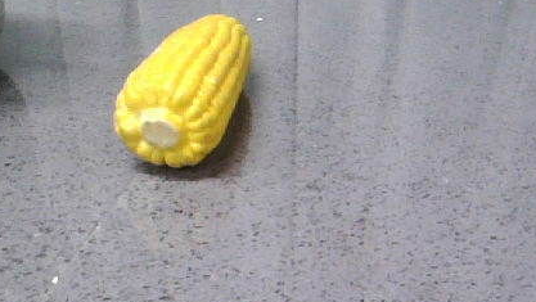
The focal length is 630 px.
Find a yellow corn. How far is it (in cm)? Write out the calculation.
Location: (178, 98)
Opposite edges: (141, 63), (232, 111)
Size in the image = √((232 - 141)² + (111 - 63)²) = 103 px
True size ≈ 4.8 cm
Distance from the camera = focal length × true size / size in the image = 630 × 4.8 / 103 = 29.4 cm
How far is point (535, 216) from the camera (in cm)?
28.7
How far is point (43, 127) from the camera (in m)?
0.339
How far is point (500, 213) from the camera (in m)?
0.287
